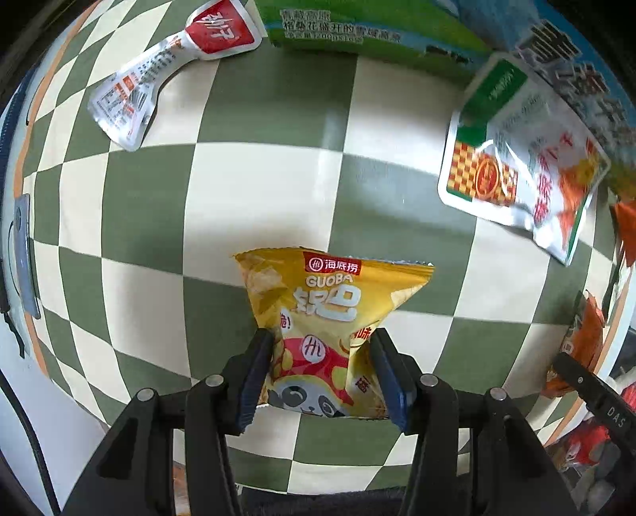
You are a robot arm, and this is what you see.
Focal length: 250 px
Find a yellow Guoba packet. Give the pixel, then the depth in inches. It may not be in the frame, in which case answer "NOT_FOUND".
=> (332, 317), 3.7 inches
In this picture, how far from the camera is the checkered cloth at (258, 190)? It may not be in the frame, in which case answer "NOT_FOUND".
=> 4.7 inches
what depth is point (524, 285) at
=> 5.0 inches
